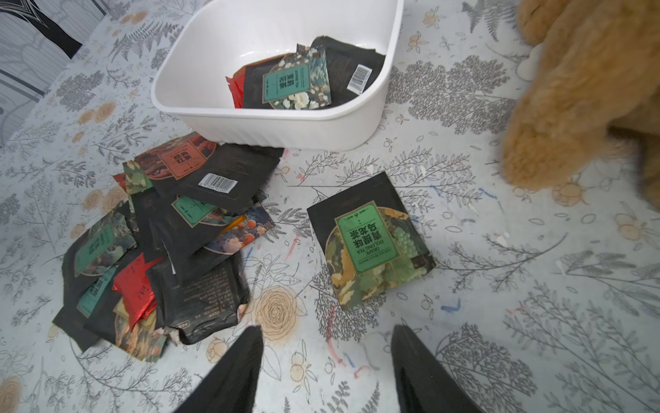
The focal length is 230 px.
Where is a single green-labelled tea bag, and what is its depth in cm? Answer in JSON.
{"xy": [371, 239], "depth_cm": 18.8}
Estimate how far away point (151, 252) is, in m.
0.211
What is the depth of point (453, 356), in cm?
15.3
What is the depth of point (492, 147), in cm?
19.7
